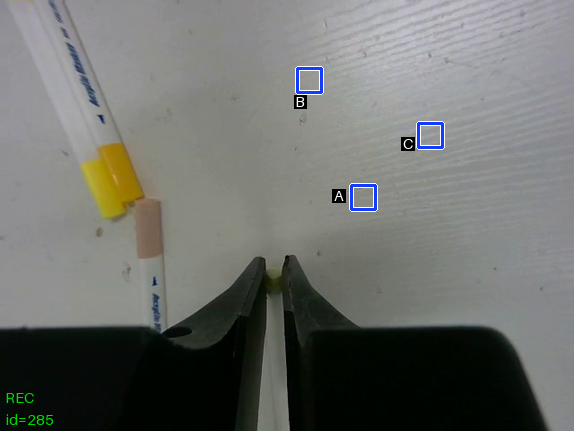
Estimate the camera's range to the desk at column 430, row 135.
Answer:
15.4 cm
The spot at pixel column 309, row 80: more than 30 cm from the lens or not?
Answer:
no
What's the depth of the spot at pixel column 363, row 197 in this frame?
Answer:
16.4 cm
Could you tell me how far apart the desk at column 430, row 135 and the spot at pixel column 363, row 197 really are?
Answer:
3.9 cm
